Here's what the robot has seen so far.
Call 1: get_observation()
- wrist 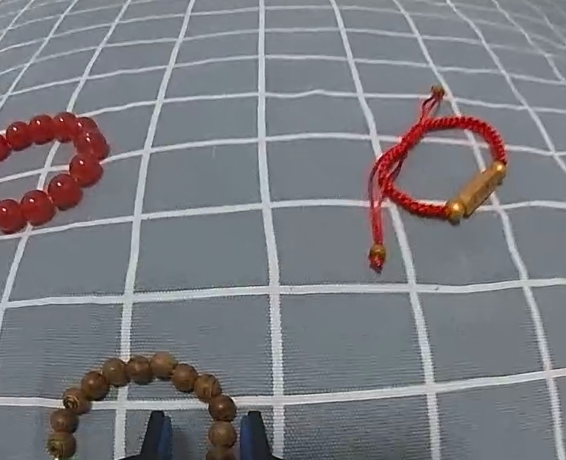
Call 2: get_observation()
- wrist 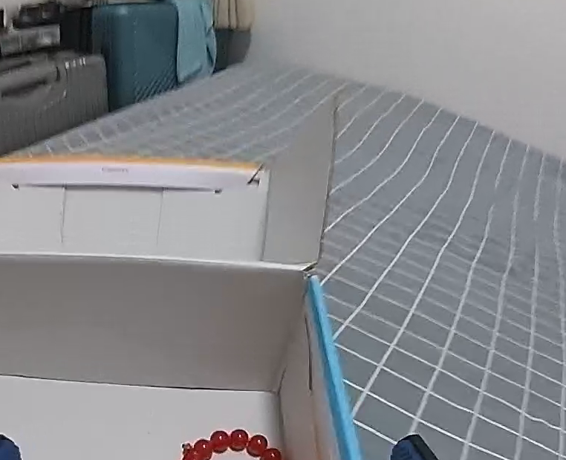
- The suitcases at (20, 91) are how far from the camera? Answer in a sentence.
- From where the picture was taken, the suitcases at (20, 91) are about 77.1 centimetres away.
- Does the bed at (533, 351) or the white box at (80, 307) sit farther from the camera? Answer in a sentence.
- Comparing the white box at (80, 307) and the bed at (533, 351), the more distant object is the bed.
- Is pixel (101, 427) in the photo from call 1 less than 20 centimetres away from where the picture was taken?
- yes
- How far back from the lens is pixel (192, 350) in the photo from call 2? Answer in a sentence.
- The camera is separated from pixel (192, 350) in the photo from call 2 by 31.0 centimetres.
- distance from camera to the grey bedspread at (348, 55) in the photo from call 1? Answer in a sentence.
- Seen from the camera, the grey bedspread at (348, 55) in the photo from call 1 lies at a depth of 25.2 centimetres.
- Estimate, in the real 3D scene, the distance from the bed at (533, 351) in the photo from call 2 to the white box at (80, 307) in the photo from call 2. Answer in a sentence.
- Between the bed at (533, 351) in the photo from call 2 and the white box at (80, 307) in the photo from call 2, the distance is 48.0 centimetres.
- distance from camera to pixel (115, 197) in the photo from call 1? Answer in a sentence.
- The estimated depth of pixel (115, 197) in the photo from call 1 from the camera is 17.9 centimetres.
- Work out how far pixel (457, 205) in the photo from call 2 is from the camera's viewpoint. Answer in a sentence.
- Judging by eye, pixel (457, 205) in the photo from call 2 is 79.3 centimetres from the camera.
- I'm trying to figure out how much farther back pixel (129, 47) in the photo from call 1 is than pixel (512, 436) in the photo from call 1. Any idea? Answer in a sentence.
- The front-to-back separation from pixel (512, 436) in the photo from call 1 back to pixel (129, 47) in the photo from call 1 is 13.1 centimetres.
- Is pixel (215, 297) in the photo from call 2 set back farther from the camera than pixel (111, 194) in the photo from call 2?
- no
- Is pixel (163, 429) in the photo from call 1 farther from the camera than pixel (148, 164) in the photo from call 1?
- no
